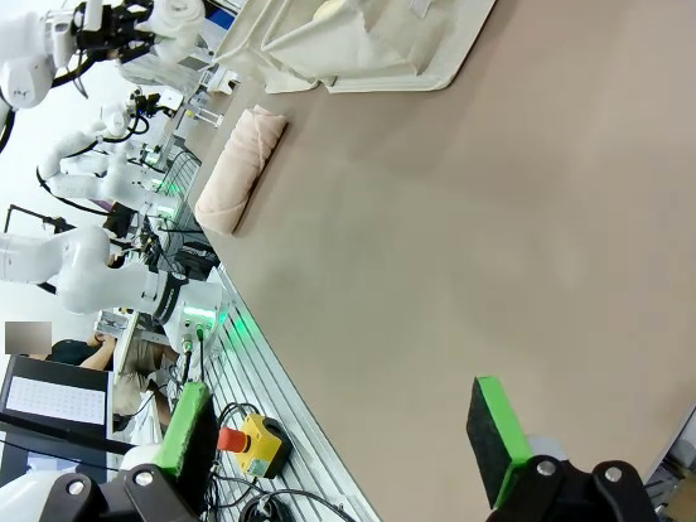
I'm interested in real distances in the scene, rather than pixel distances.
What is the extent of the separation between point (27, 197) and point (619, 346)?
5218 millimetres

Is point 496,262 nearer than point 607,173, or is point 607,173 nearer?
point 607,173

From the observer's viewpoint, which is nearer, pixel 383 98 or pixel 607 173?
pixel 607 173

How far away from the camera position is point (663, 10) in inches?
9.12

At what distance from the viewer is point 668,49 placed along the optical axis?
8.84 inches

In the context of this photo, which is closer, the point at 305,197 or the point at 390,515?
the point at 390,515

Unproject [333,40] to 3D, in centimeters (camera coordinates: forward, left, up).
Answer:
(40.5, 1.4, 21.2)

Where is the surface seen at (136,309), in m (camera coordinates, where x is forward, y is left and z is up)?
(0.985, 0.493, -0.110)

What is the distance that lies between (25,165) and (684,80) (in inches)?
205.59

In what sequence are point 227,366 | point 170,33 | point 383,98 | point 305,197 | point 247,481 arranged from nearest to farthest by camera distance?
point 383,98
point 305,197
point 170,33
point 247,481
point 227,366

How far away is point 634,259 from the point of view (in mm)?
216

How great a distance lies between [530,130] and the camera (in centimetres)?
30.9

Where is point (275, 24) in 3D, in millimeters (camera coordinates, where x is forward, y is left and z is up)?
(564, 99, 325)

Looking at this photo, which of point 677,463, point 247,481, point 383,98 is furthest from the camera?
point 247,481

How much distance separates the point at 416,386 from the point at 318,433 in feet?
1.186

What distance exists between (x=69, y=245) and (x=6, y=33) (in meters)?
0.486

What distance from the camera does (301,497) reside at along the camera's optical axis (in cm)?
59.5

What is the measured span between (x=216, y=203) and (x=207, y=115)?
180.3 cm

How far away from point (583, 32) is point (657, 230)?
180mm

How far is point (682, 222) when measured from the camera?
0.646ft

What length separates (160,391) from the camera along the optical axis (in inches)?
51.35

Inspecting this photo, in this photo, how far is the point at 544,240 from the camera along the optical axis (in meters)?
0.270

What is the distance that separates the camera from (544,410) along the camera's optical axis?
0.755ft
